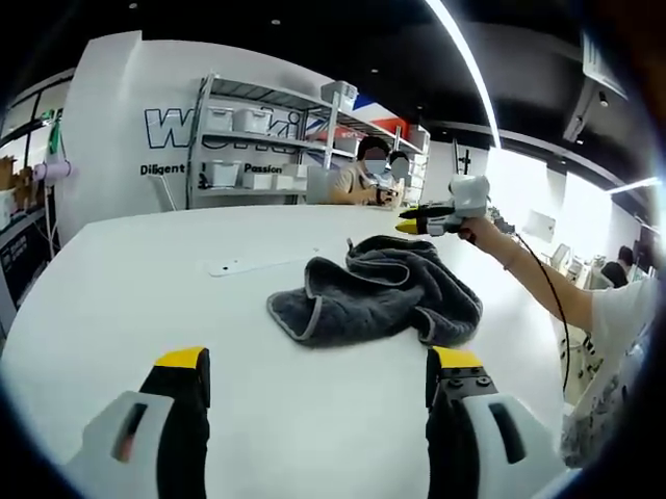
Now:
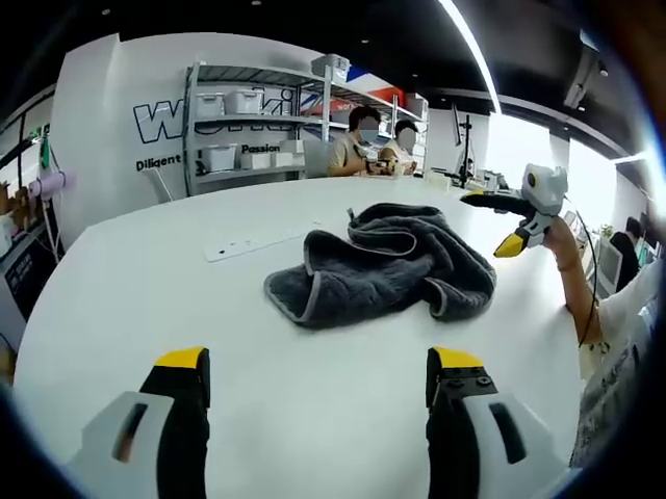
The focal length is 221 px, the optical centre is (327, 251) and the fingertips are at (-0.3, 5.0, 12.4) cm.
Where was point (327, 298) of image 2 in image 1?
[327, 320]
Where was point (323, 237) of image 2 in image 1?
[323, 264]
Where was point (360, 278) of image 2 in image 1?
[357, 304]
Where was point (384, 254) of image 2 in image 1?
[379, 283]
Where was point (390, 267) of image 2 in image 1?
[384, 295]
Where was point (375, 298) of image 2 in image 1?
[370, 323]
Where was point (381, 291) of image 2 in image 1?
[376, 317]
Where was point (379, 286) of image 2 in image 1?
[374, 312]
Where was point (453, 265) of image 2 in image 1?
[442, 296]
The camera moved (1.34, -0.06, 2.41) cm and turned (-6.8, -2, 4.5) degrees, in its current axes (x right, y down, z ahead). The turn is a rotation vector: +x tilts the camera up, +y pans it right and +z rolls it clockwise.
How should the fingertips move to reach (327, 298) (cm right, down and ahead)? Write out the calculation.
Match in image 1: (327, 320)
Lens distortion: small
Corrected for the turn = (327, 320) rotated by (6.8, 2, -4.5) degrees = (339, 292)
Disparity in x = 339 - 327 = 12 px
Pixels from centre = 339 - 327 = 12 px
Depth = (focal length * move right - pixels from centre * move ahead) / disparity = (221 * 1.34 - 12 * 2.41) / 12 = (296.14 - 28.92) / 12 = 267.22 / 12 = 22.3 cm
Right of the camera = (x - centre x) * depth / focal length = (327 - 327) * 22.3 / 221 = 0.0 cm
Down from the camera = (y - centre y) * depth / focal length = (298 - 251) * 22.3 / 221 = 4.7 cm
From the fingertips = (right, down, depth) - fingertips = (0.0, 4.7, 22.3) - (-0.3, 5.0, 12.4) = (0.3, -0.3, 9.9) cm
Between the fingers? no
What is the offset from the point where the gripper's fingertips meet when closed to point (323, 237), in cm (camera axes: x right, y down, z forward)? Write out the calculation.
Match in image 1: (323, 264)
Lens distortion: small
Corrected for the turn = (323, 264) rotated by (6.8, 2, -4.5) degrees = (331, 238)
Disparity in x = 331 - 323 = 8 px, too small to triangulate
Estimated depth ~ 31.7 cm
Right of the camera = (x - centre x) * depth / focal length = (323 - 327) * 31.7 / 221 = -0.6 cm
Down from the camera = (y - centre y) * depth / focal length = (237 - 251) * 31.7 / 221 = -2.0 cm
From the fingertips = (right, down, depth) - fingertips = (-0.6, -2.0, 31.7) - (-0.3, 5.0, 12.4) = (-0.3, -7.0, 19.3) cm
Between the fingers? no
